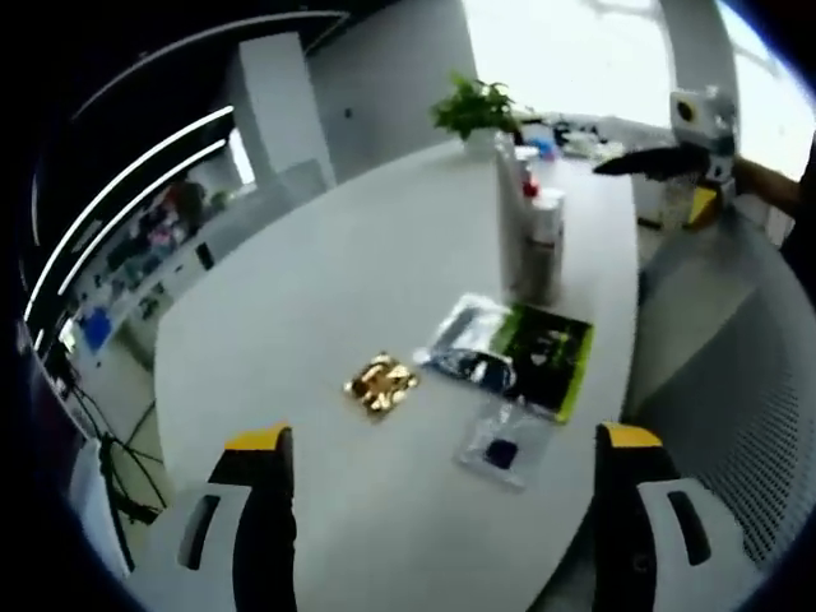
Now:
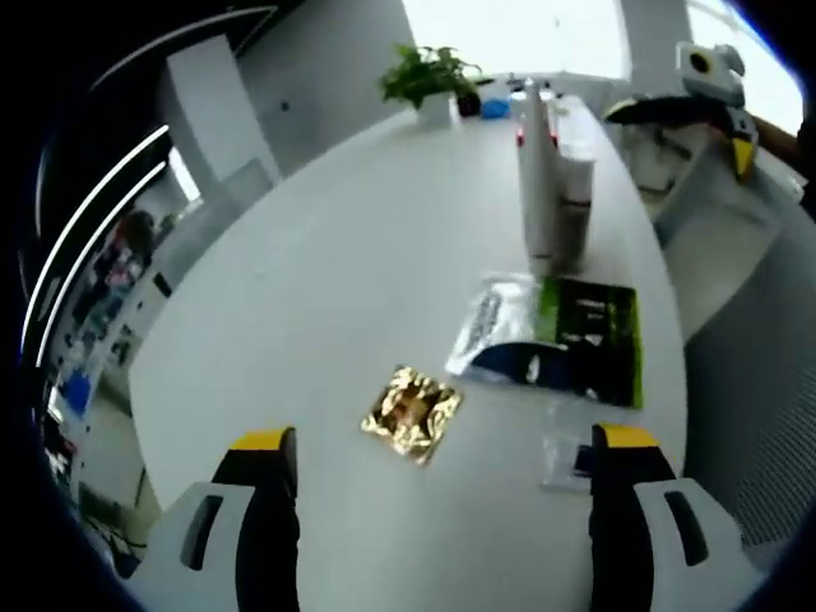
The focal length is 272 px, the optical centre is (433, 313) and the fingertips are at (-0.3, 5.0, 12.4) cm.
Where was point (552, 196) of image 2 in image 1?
[518, 237]
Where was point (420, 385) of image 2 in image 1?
[392, 368]
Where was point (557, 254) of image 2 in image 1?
[526, 286]
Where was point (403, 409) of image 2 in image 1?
[374, 382]
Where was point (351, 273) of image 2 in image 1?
[366, 277]
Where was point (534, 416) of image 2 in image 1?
[470, 407]
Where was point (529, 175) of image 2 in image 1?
[499, 217]
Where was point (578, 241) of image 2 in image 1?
[545, 277]
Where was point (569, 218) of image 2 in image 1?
[537, 257]
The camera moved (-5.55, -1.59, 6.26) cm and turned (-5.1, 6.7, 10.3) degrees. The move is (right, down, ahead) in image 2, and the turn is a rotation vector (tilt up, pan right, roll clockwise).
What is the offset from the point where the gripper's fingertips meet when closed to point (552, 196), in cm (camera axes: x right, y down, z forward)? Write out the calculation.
Same point in image 1: (518, 237)
Lens distortion: too large to triangulate
Estimated depth ≈ 18.0 cm
Right of the camera ≈ 9.1 cm
Down from the camera ≈ -9.0 cm
Offset = (right, down, depth) - fingertips = (9.1, -9.0, 18.0) - (-0.3, 5.0, 12.4) = (9.4, -14.0, 5.6) cm
Is that point where the fingertips would close? no
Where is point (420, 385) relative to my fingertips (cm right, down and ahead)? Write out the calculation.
Same point in image 1: (392, 368)
Lens distortion: small
With the camera's turn undone = (392, 368) rotated by (5.1, -6.7, -10.3) degrees = (368, 354)
Disparity in x = 368 - 420 = -52 px
Pixels from centre = 368 - 433 = -65 px
Depth = (focal length × move right - pixels from centre × move ahead) / disparity = (272 × (-5.55) - (-65) × 6.26) / (-52) = (-1509.6 - (-406.9)) / (-52) = -1102.7 / (-52) = 21.2 cm
Right of the camera = (x - centre x) × depth / focal length = (420 - 433) × 21.2 / 272 = -1.0 cm
Down from the camera = (y - centre y) × depth / focal length = (385 - 313) × 21.2 / 272 = 5.6 cm
Offset = (right, down, depth) - fingertips = (-1.0, 5.6, 21.2) - (-0.3, 5.0, 12.4) = (-0.7, 0.6, 8.8) cm
Is that point where the fingertips would close? no
